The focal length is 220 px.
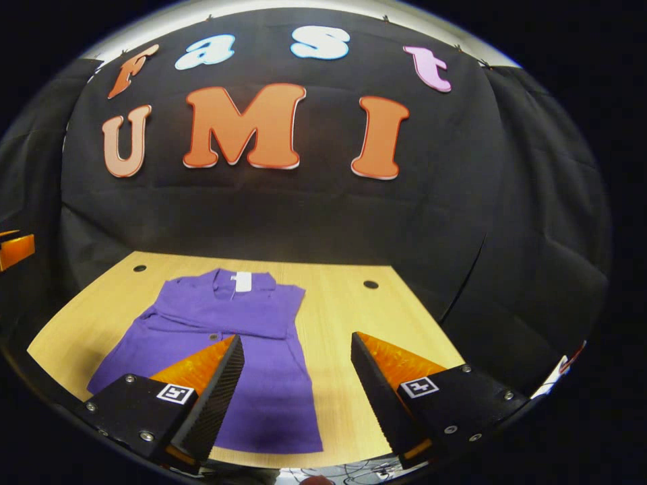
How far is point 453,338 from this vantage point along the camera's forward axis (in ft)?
2.706

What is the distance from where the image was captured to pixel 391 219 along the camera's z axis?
72.7 cm

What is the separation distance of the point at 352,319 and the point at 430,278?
0.549m

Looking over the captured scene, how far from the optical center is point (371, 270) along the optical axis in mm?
846

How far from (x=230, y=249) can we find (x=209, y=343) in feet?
1.499

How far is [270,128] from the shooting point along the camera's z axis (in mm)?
505

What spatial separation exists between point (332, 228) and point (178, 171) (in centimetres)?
55.0

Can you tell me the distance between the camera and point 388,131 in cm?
55.5

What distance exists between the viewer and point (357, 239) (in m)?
0.757

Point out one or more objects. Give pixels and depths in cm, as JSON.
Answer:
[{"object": "wooden table", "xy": [355, 316], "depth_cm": 54.8}, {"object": "purple garment", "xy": [258, 366], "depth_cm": 32.8}]

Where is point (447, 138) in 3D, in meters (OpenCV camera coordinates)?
(0.453, -0.407, 0.581)

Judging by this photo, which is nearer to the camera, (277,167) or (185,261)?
(277,167)

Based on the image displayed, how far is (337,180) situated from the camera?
24.60 inches

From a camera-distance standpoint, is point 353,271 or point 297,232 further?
point 353,271

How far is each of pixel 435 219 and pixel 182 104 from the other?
966mm

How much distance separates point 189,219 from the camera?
62.8cm

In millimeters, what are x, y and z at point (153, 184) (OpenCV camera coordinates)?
(-557, -230, 532)

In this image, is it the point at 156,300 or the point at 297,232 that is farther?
the point at 297,232
